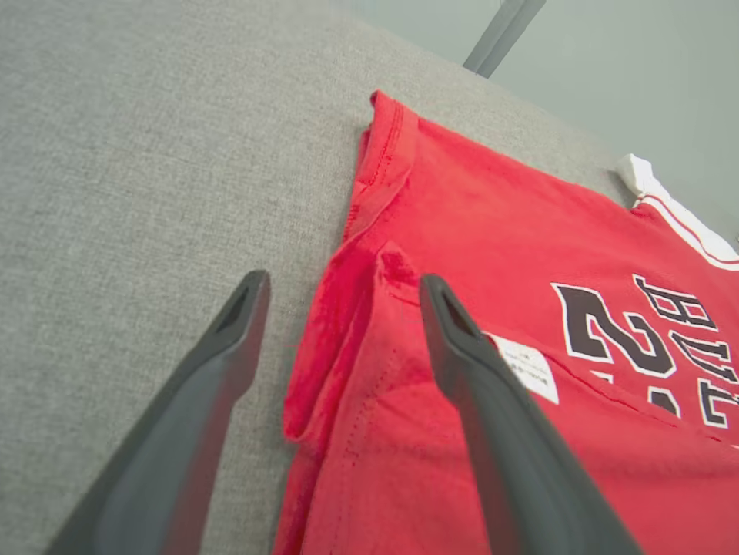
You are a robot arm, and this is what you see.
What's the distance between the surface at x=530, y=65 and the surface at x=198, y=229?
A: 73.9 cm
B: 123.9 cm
A
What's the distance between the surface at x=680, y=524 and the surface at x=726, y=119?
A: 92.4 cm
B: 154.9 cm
A
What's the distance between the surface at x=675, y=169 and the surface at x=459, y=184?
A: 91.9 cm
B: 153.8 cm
A
